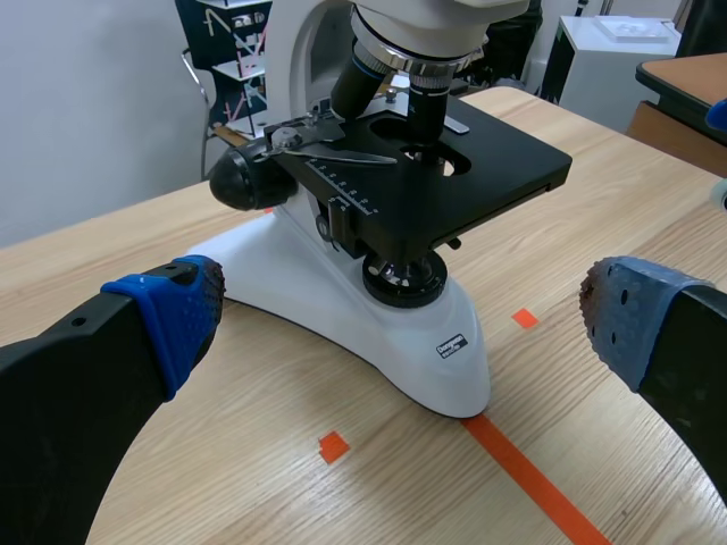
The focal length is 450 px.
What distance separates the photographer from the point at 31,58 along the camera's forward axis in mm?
1004

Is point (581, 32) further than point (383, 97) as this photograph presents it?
Yes

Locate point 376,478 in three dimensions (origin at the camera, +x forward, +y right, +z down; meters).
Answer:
(0.312, 0.006, 0.139)

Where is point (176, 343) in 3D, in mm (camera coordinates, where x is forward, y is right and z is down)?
(96, -41, 14)

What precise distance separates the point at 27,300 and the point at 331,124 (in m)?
0.355

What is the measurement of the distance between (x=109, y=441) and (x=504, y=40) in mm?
2755

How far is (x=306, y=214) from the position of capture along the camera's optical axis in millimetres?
354

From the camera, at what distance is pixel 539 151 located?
0.266m

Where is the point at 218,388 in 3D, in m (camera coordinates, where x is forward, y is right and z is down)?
(0.359, -0.120, 0.087)

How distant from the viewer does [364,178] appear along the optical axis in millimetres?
240

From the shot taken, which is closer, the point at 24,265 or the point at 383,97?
the point at 383,97

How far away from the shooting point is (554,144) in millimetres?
667

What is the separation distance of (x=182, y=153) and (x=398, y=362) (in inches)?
55.78

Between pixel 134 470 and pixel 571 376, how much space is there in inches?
13.65

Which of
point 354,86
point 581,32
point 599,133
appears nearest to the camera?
point 354,86

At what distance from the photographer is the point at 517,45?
2.419 metres

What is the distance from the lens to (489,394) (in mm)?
339

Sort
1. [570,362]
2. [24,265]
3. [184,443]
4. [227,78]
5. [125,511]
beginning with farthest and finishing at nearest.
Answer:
[227,78] > [24,265] > [570,362] > [184,443] > [125,511]

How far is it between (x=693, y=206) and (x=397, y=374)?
0.483m

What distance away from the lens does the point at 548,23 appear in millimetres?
2411

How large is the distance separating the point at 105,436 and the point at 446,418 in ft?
0.982

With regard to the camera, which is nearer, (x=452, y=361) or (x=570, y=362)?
(x=452, y=361)

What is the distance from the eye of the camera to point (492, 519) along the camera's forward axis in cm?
29.4
